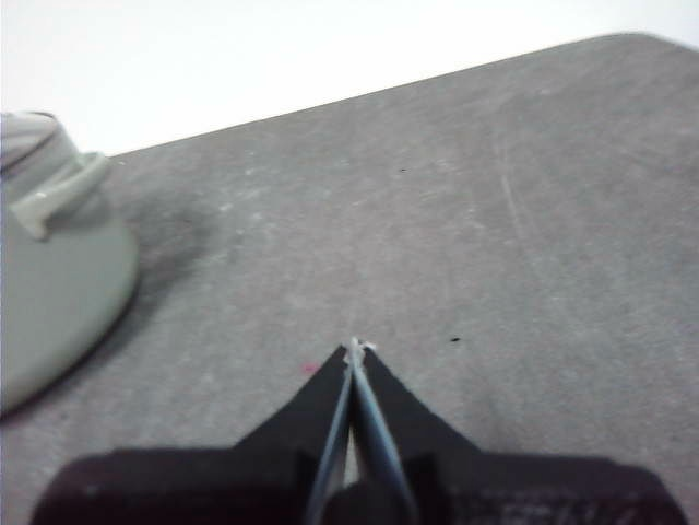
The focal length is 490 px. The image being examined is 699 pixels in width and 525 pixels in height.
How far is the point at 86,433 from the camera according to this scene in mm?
295

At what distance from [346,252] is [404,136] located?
0.23 metres

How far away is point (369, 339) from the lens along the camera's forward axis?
1.006 feet

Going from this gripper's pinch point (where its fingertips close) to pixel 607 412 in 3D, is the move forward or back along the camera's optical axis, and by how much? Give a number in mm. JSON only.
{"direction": "forward", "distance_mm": 98}

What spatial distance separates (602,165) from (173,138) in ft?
1.95

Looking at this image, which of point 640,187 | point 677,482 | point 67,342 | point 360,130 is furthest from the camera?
point 360,130

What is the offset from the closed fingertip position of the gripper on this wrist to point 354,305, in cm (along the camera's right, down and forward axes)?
(-0.2, 0.5, 20.2)

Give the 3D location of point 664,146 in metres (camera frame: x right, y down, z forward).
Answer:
(0.256, -0.096, 0.414)

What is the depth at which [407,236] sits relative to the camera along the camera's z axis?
1.277 feet

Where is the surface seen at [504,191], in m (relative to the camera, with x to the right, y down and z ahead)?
(0.122, -0.058, 0.412)

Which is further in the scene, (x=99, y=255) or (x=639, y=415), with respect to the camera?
(x=99, y=255)

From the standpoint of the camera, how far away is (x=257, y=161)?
60.2 cm

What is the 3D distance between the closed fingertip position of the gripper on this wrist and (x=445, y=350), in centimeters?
16.1

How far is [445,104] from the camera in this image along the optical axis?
0.62m

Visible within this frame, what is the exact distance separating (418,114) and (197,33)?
1.044 ft

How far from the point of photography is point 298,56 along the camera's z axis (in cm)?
68.5

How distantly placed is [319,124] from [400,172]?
0.732ft

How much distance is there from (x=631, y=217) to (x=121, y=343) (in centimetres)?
37.5

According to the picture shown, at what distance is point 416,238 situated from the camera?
15.16 inches

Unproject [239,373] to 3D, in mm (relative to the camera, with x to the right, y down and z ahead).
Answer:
(-74, 70, 307)

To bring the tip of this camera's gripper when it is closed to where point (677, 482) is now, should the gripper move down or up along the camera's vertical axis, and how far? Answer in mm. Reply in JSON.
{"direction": "down", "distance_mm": 64}

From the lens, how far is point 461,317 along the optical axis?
0.30m

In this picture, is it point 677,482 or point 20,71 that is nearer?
point 677,482

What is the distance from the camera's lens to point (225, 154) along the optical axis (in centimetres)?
64.6

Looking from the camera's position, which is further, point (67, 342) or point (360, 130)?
point (360, 130)

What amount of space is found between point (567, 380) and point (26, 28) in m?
0.76

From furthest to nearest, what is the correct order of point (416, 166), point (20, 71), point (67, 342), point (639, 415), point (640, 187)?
point (20, 71), point (416, 166), point (640, 187), point (67, 342), point (639, 415)
